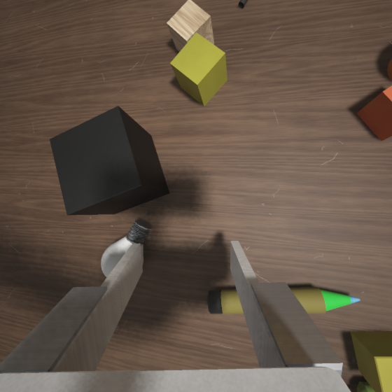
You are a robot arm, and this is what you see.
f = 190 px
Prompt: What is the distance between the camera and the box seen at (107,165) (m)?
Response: 0.140 m from the camera.

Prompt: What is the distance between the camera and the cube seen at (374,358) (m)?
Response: 0.124 m from the camera.

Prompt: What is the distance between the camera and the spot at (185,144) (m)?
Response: 0.191 m from the camera.

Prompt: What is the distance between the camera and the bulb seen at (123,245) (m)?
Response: 0.165 m from the camera.

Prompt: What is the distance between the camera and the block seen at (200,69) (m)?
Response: 0.159 m from the camera.

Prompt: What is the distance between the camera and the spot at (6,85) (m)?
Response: 0.249 m from the camera.

